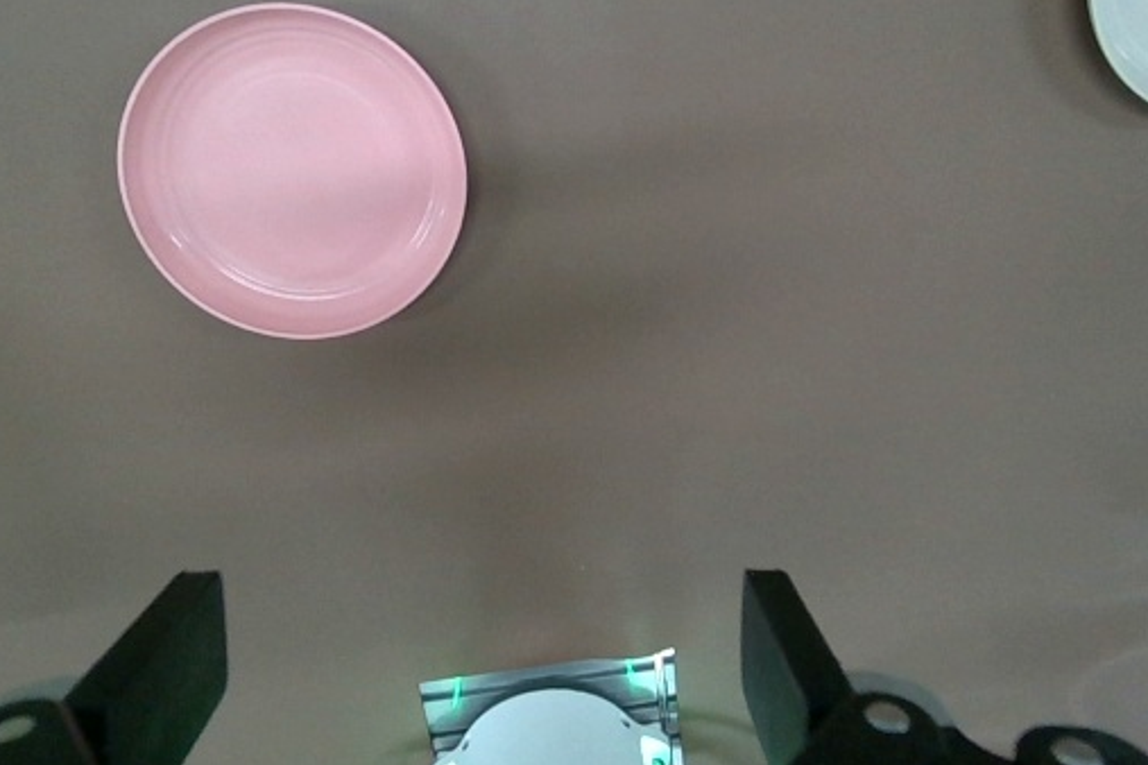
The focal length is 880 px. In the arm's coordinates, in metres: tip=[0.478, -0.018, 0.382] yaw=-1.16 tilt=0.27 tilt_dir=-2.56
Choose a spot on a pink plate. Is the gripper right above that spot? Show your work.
Pink plate: pixel (290, 152)
Going straight down, the gripper lands at: (491, 139)
Offset right in the picture ≈ -0.119 m
Offset up in the picture ≈ -0.004 m
Picture right, in the arm's axes = (cos(yaw), sin(yaw)) = (cos(-1.16), sin(-1.16)) = (0.399, -0.917)
Picture up, in the arm's axes = (-sin(yaw), cos(yaw)) = (0.917, 0.399)
Move = offset right × picture right + offset up × picture up = -0.119 × (0.399, -0.917) + (-0.004) × (0.917, 0.399) = (-0.051, 0.108) m
New position = tip + move = (0.478, -0.018) + (-0.051, 0.108) = (0.427, 0.090) m
Distance to move = √((-0.051)² + 0.108²) = 0.119 m
Lined up (within 0.02 m)? 0.119 ≥ 0.02, so no
